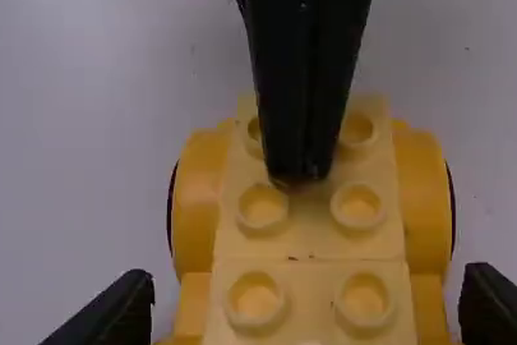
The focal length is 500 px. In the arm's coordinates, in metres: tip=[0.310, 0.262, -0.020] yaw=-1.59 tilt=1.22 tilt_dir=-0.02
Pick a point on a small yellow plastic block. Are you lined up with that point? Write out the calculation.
Small yellow plastic block: at (307, 337)
Where the gripper would land, going straight down: (314, 296)
Offset right in the image ≈ -0.001 m
Offset up in the image ≈ -0.013 m
Image right, in the arm's axes = (cos(yaw), sin(yaw)) = (cos(-1.59), sin(-1.59)) = (-0.019, -1.000)
Image up, in the arm's axes = (-sin(yaw), cos(yaw)) = (1.000, -0.019)
Move = offset right * image right + offset up * image up = -0.001 * (-0.019, -1.000) + (-0.013) * (1.000, -0.019) = (-0.013, 0.001) m
Target = tip + move = (0.310, 0.262) + (-0.013, 0.001) = (0.297, 0.263) m
Length of the move = sqrt((-0.013)^2 + 0.001^2) = 0.013 m
Lined up (within 0.02 m)? 0.013 < 0.02, so yes
